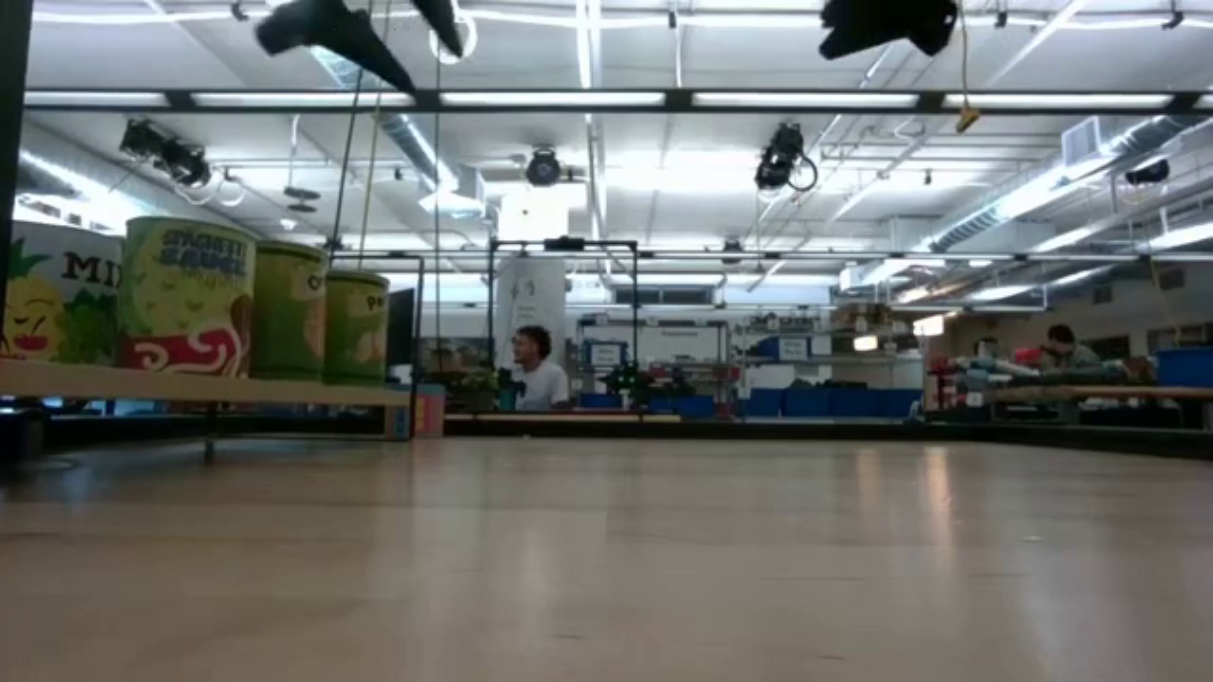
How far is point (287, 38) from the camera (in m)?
0.44
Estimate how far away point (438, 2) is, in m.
0.43
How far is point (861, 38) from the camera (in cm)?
39.3
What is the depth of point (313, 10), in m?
0.43
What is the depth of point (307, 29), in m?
0.44
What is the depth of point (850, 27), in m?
0.40
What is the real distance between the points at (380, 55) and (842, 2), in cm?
32.0
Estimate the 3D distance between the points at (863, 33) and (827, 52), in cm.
2.4
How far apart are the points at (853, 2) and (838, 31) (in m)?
0.04
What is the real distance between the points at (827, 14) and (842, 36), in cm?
3.8
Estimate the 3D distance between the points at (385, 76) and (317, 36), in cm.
5.0
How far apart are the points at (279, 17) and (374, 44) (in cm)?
6.2
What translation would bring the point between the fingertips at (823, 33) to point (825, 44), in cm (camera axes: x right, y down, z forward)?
0.6, 0.0, 1.5
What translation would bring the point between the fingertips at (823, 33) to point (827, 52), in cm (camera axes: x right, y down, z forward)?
0.7, 0.5, 1.4
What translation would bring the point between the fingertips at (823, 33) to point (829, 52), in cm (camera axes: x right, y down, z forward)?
0.8, 0.5, 1.4
